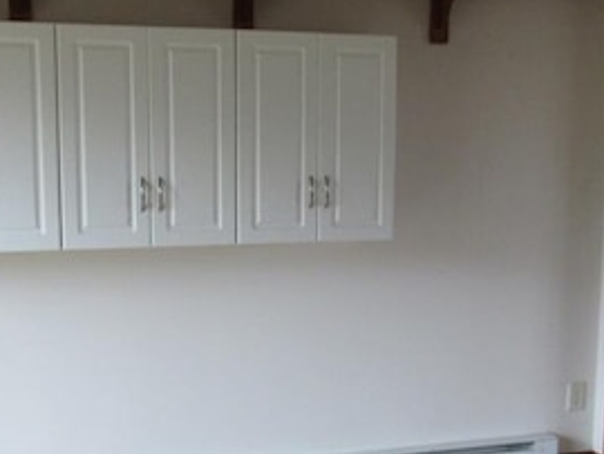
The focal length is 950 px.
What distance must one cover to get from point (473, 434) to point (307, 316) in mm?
975

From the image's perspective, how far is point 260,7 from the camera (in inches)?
147

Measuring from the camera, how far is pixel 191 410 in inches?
150

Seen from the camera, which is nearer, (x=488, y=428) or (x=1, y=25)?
(x=1, y=25)

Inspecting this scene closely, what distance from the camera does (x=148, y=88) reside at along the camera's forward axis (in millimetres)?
3332

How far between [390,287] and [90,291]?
123 cm

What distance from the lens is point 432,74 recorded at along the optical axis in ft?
13.0

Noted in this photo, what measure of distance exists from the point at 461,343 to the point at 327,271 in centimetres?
71

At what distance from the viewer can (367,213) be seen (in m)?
3.60

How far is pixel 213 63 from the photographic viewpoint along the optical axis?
3393mm

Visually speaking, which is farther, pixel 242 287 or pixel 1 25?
pixel 242 287

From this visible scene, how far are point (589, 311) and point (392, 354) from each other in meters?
0.97

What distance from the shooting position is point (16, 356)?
3.58 metres

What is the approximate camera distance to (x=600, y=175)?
13.9 ft

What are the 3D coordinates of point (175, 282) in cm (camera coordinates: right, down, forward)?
(-49, 22, 372)

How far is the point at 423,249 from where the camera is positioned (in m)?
4.03

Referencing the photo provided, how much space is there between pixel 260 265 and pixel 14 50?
123cm

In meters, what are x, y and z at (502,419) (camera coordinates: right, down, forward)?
(0.90, 0.87, 4.24)

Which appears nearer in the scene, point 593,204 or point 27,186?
point 27,186

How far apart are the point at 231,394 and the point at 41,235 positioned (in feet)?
3.45

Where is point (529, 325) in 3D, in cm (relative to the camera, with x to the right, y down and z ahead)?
(102, 44, 422)
